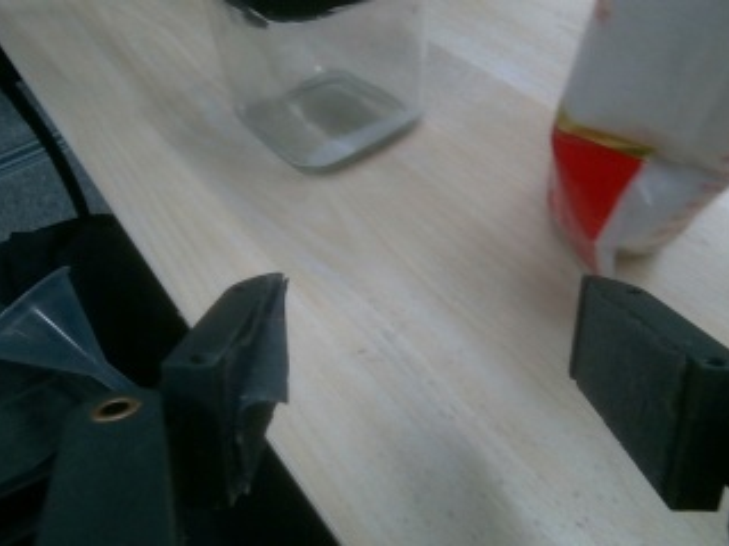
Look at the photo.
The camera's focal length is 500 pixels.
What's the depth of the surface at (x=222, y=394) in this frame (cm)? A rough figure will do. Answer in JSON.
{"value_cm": 7}
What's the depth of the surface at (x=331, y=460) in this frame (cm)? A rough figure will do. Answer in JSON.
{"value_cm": 14}
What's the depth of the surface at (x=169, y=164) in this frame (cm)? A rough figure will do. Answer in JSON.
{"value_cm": 23}
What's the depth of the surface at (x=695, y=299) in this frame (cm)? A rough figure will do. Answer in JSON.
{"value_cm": 17}
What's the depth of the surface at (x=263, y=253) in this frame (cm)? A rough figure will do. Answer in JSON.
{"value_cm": 19}
